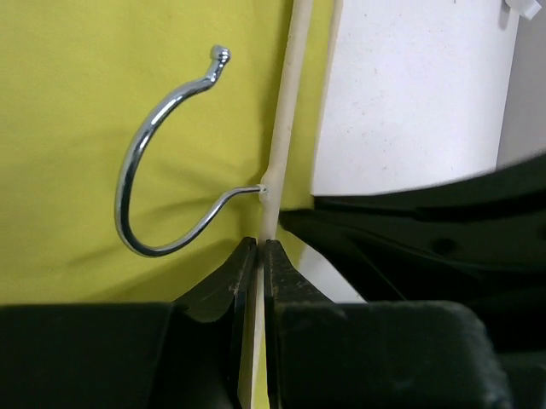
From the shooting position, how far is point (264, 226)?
0.539 ft

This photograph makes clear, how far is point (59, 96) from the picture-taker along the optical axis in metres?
0.11

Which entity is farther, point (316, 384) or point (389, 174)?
point (389, 174)

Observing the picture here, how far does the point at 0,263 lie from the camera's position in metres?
0.11

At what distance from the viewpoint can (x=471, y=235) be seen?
12.3 cm

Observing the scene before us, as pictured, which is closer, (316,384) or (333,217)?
(316,384)

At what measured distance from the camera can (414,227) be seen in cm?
13.9

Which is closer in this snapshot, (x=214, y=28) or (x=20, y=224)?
(x=20, y=224)

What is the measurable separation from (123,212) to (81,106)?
0.04m

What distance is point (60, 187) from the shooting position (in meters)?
0.12

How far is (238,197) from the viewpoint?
16.7 cm

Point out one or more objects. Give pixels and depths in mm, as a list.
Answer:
- yellow cloth (68, 103): 115 mm
- metal hook (128, 187): 129 mm

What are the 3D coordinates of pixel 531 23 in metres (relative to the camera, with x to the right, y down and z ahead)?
(0.344, -0.251, 0.446)

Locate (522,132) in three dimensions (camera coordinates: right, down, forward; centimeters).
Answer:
(37.0, -11.5, 49.5)

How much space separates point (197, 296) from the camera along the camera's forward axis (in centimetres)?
8.3

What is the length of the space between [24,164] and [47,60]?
0.115ft

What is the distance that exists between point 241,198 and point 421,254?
87 millimetres

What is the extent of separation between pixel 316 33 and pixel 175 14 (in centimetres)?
7.9
